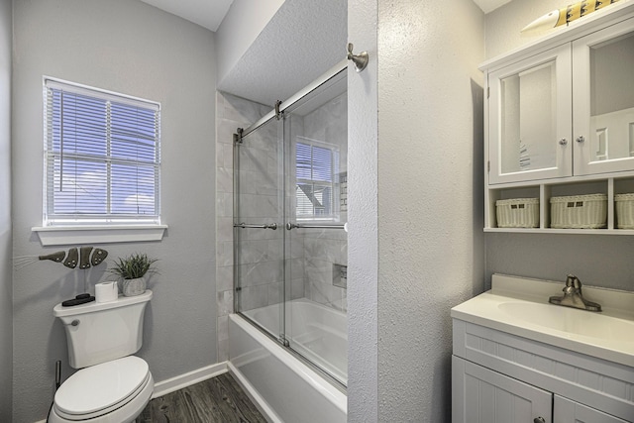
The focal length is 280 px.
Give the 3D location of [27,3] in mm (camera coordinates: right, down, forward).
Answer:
(-1628, -1169, 1571)

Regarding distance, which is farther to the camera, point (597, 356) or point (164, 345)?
point (164, 345)

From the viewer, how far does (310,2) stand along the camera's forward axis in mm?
1382

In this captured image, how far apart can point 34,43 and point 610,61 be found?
2.79 meters

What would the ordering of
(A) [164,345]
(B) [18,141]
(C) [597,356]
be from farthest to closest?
(A) [164,345], (B) [18,141], (C) [597,356]

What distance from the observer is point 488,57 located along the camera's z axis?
1.52 metres

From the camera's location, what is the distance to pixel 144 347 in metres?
1.93

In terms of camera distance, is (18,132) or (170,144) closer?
(18,132)

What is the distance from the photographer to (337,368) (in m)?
1.47

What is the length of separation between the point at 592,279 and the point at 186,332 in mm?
2432

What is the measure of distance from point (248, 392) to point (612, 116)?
7.95ft

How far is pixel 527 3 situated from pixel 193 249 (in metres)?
2.50

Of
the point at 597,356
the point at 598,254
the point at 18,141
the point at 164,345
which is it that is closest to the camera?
the point at 597,356

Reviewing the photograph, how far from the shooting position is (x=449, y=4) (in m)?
1.26

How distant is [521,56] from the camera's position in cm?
123

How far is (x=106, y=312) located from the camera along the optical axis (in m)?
1.64

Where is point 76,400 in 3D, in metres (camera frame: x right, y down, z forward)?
(-1.06, 0.84, 1.24)

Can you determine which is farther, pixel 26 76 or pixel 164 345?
pixel 164 345

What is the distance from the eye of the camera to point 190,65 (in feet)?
6.99

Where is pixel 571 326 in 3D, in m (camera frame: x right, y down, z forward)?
(1.03, 0.47, 1.14)

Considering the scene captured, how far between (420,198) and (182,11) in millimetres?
2167

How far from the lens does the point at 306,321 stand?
215 cm

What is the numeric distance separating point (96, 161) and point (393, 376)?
6.77 ft
